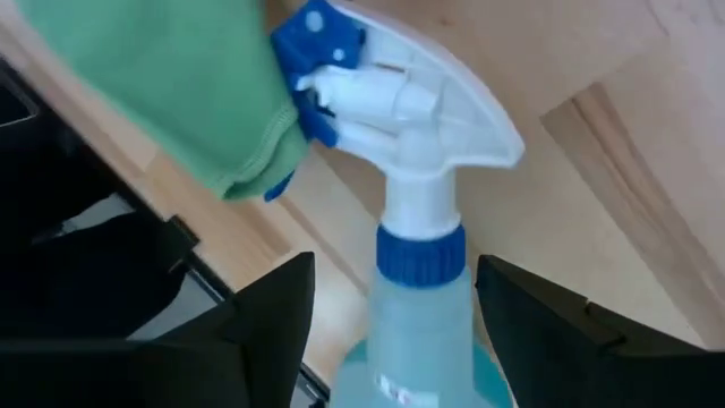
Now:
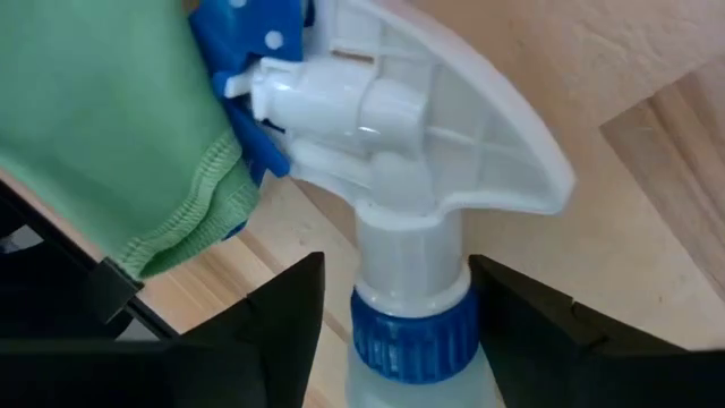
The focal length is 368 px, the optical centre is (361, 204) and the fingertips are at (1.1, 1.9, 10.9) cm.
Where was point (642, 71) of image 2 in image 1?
[565, 79]
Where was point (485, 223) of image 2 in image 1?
[467, 188]
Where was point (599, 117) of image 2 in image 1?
[539, 110]
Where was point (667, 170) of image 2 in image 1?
[588, 149]
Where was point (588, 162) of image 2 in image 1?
[534, 141]
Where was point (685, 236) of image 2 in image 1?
[605, 200]
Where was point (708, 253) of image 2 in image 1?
[623, 214]
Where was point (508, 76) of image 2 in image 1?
[486, 85]
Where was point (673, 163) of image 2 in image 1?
[592, 144]
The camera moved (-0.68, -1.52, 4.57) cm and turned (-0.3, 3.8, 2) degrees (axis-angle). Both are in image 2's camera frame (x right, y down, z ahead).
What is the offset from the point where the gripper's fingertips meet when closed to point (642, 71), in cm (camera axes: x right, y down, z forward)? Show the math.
Same point in image 1: (565, 79)
Lens distortion: small
With the camera's turn undone = (565, 79) rotated by (0.3, -3.8, -2) degrees = (530, 75)
Shift in x = 530 − 642 = -112 px
Pixels from centre = 530 − 361 = 169 px
Depth = (focal length × move right − pixels from centre × move ahead) ÷ shift = (368 × (-0.68) − 169 × 4.57) ÷ (-112) = (-250.24 − 772.33) ÷ (-112) = -1022.57 ÷ (-112) = 9.1 cm
Right of the camera = (x − centre x) × depth ÷ focal length = (642 − 361) × 9.1 ÷ 368 = 6.9 cm
Down from the camera = (y − centre y) × depth ÷ focal length = (71 − 204) × 9.1 ÷ 368 = -3.3 cm
From the fingertips = (right, down, depth) − fingertips = (6.9, -3.3, 9.1) − (1.1, 1.9, 10.9) = (5.8, -5.2, -1.8) cm
If I closed now, would that point be between the fingertips? no
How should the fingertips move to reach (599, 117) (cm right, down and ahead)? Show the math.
Same point in image 1: (539, 110)
Lens distortion: small
With the camera's turn undone = (539, 110) rotated by (0.3, -3.8, -2) degrees = (507, 105)
Shift in x = 507 − 599 = -92 px
Pixels from centre = 507 − 361 = 146 px
Depth = (focal length × move right − pixels from centre × move ahead) ÷ shift = (368 × (-0.68) − 146 × 4.57) ÷ (-92) = (-250.24 − 667.22) ÷ (-92) = -917.46 ÷ (-92) = 10.0 cm
Right of the camera = (x − centre x) × depth ÷ focal length = (599 − 361) × 10.0 ÷ 368 = 6.5 cm
Down from the camera = (y − centre y) × depth ÷ focal length = (117 − 204) × 10.0 ÷ 368 = -2.4 cm
From the fingertips = (right, down, depth) − fingertips = (6.5, -2.4, 10.0) − (1.1, 1.9, 10.9) = (5.4, -4.3, -0.9) cm
If I closed now, would that point be between the fingertips? no
